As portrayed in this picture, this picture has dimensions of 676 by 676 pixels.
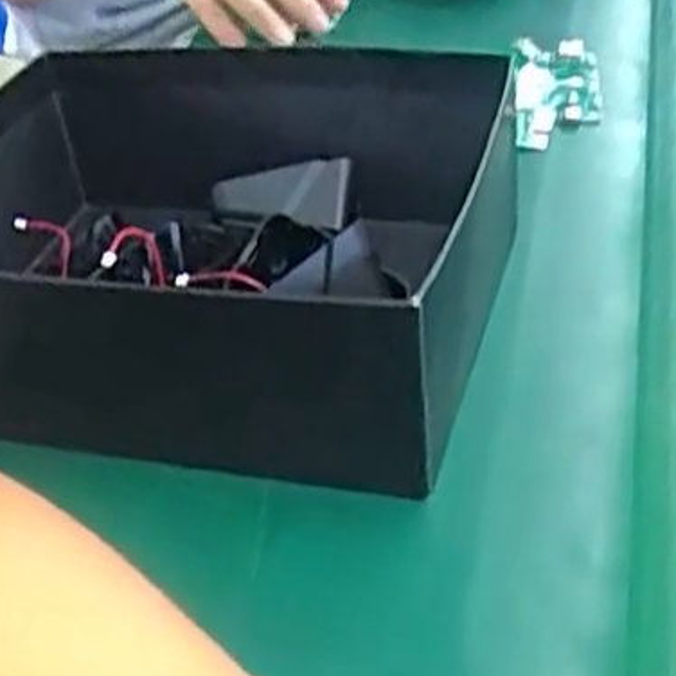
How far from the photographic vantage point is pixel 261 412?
16.23 inches

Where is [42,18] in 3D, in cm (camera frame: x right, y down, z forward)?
(-24.5, -26.4, 92.0)

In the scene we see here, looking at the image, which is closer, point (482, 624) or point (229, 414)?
point (482, 624)

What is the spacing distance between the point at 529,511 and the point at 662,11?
0.468 meters

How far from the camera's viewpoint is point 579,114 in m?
0.609

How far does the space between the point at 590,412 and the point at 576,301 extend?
0.076m

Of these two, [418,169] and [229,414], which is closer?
[229,414]

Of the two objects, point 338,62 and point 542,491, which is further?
point 338,62

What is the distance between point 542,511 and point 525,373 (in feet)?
0.252

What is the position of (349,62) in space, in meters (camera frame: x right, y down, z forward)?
(0.005, -0.122, 0.499)

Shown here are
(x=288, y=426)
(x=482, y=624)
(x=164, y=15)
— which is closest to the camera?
(x=482, y=624)

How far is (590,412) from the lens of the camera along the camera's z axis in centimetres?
41.6

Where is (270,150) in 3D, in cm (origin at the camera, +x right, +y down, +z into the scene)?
(-3.0, -8.3, 49.6)

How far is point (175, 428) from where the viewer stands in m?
0.432

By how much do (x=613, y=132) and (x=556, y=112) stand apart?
3.2cm

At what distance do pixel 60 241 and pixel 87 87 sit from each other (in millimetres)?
84

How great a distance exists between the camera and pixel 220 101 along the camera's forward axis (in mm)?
496

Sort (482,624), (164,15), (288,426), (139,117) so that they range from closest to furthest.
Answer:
(482,624) < (288,426) < (139,117) < (164,15)

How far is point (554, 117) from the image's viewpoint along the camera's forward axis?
603 millimetres

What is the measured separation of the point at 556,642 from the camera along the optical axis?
13.63 inches

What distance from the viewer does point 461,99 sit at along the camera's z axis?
498 millimetres

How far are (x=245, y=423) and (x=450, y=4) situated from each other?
439 mm

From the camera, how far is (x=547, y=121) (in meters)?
0.599
